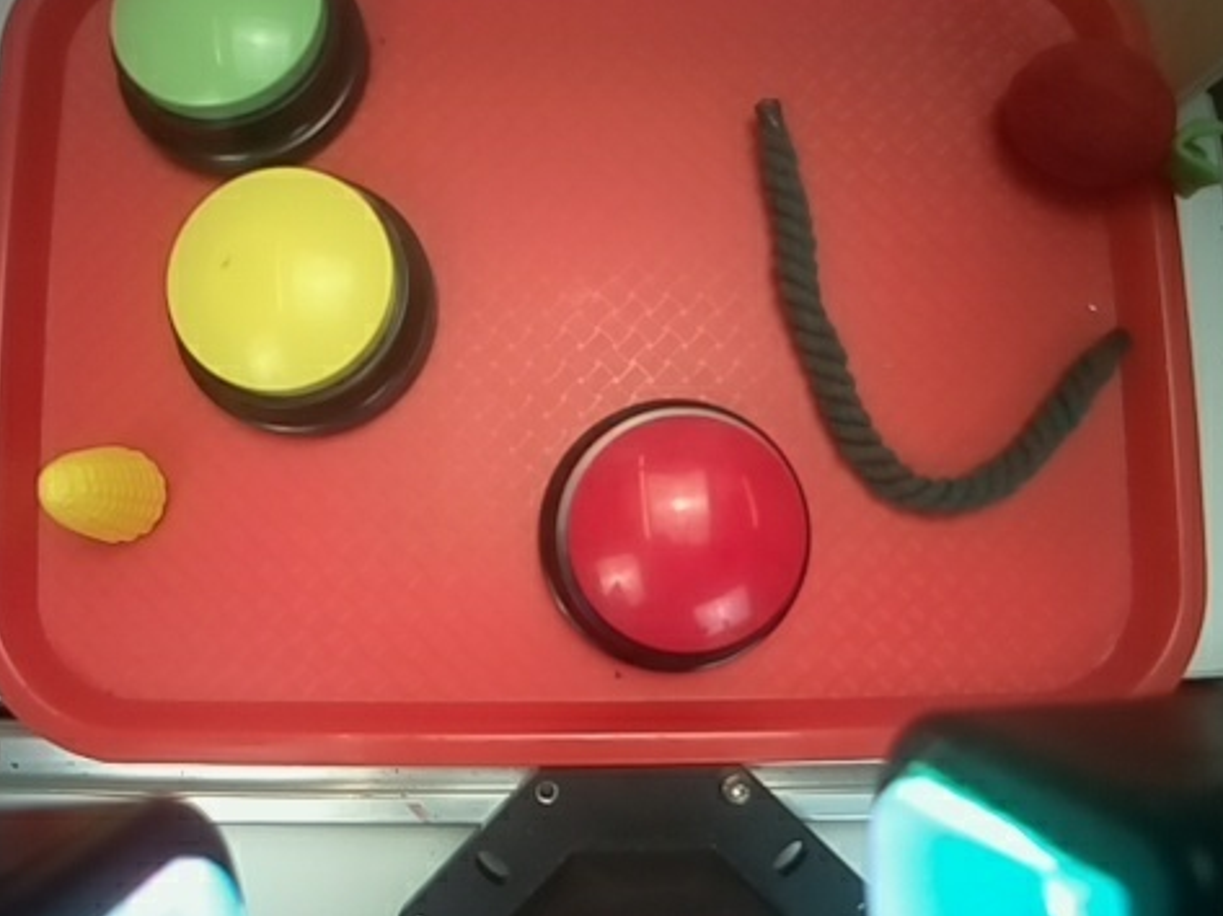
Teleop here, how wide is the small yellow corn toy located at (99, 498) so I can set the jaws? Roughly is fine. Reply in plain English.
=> I'd estimate 4 cm.
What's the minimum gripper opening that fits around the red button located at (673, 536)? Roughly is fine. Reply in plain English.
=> 8 cm
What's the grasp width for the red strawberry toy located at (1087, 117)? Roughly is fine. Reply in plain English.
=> Something like 6 cm.
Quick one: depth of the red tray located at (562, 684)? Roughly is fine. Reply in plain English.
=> Its depth is about 28 cm.
